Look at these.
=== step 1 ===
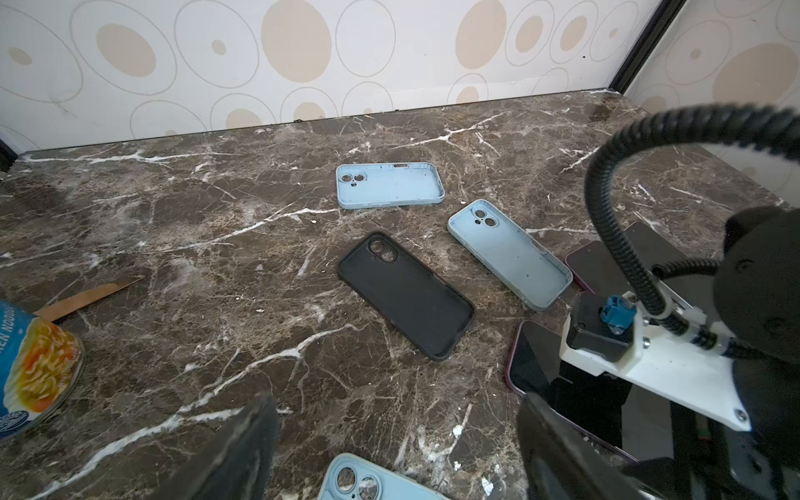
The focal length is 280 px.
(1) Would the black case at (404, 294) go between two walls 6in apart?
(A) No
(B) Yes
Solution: (B) Yes
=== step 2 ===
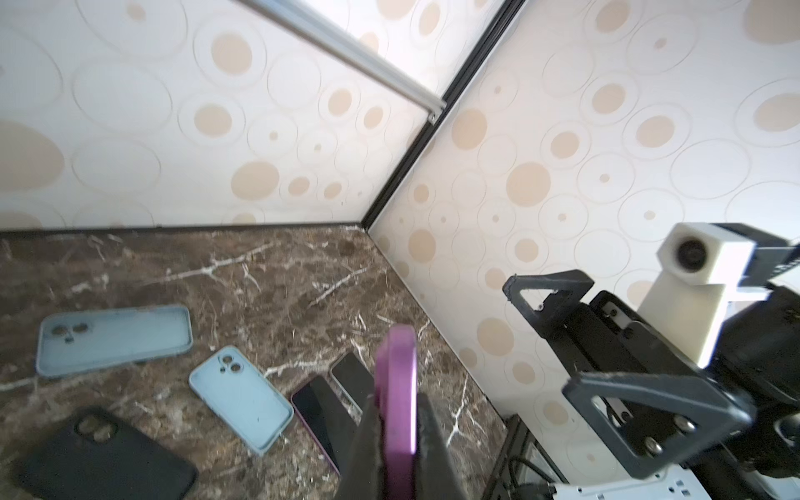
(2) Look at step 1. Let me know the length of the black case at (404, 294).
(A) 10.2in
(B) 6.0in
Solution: (B) 6.0in
